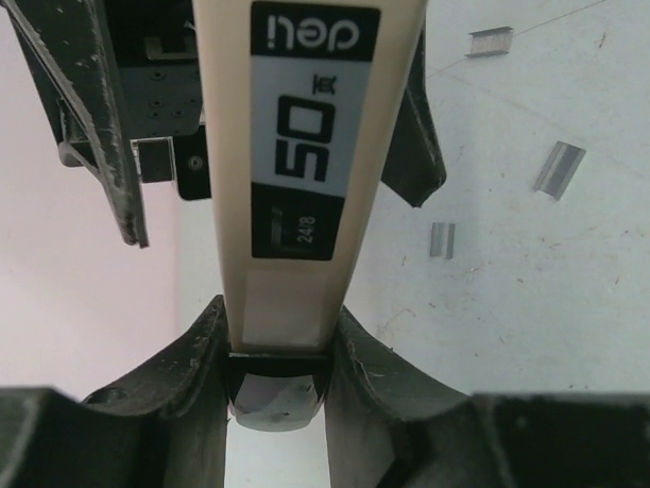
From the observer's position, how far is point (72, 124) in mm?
148

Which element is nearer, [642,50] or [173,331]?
[642,50]

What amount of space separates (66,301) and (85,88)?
0.585 meters

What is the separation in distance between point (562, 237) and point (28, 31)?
0.241 m

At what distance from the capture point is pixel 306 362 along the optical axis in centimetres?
11.3

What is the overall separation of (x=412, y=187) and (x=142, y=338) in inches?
24.05

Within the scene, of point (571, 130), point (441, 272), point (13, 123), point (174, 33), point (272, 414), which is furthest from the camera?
point (13, 123)

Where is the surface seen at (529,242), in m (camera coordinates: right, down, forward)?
(0.109, -0.001, 0.256)

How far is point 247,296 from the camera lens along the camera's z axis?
0.095 metres

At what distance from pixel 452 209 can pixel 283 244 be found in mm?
228

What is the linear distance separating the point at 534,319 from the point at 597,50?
0.136 m

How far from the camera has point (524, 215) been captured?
0.847 ft

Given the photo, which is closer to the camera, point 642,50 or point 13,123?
point 642,50

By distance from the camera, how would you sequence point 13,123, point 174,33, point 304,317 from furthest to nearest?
point 13,123
point 174,33
point 304,317

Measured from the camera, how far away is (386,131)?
7.0cm

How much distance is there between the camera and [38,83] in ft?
0.474

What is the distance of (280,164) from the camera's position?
7.2cm

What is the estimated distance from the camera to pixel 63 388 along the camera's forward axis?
0.582 m

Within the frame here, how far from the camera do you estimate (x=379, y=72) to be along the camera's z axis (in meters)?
0.063

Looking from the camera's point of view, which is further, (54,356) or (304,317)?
(54,356)

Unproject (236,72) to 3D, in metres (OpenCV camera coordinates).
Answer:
(-0.012, -0.023, 0.061)

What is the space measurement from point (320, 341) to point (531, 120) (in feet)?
0.688

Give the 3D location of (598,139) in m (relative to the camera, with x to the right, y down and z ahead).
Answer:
(0.130, -0.050, 0.230)
